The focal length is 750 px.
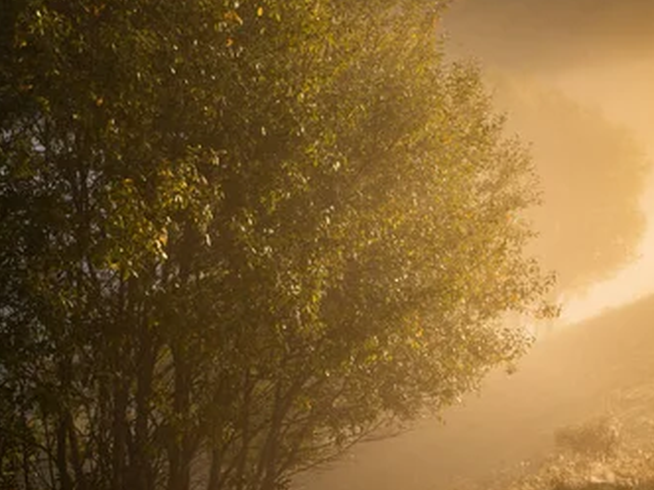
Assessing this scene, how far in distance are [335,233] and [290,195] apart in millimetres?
1150

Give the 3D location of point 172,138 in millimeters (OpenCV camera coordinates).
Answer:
(-2616, -1815, 13452)

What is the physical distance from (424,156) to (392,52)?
322 cm

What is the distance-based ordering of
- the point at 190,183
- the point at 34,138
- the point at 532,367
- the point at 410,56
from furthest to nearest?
the point at 532,367
the point at 410,56
the point at 34,138
the point at 190,183

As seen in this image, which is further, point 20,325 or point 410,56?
point 410,56

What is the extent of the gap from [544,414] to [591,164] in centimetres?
3086

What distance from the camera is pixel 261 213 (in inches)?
574

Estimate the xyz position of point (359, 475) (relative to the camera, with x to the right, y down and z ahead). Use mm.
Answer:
(1828, 12886, 41365)

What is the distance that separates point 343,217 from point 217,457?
5.93 m

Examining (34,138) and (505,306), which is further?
(505,306)

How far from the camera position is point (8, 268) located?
40.0 ft

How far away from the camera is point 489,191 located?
30.1 meters

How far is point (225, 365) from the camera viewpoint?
15.1 m

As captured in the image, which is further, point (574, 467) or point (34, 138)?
point (574, 467)

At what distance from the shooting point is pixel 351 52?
17.0m

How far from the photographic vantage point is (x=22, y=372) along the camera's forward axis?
12.7m

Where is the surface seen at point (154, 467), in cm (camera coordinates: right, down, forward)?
(-391, 511, 1753)

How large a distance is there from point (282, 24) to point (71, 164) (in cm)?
458

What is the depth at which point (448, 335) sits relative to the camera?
734 inches

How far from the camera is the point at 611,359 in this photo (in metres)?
49.8

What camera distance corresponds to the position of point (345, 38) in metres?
16.0

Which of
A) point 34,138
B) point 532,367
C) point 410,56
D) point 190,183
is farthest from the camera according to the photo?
point 532,367

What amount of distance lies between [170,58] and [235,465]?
10.8m
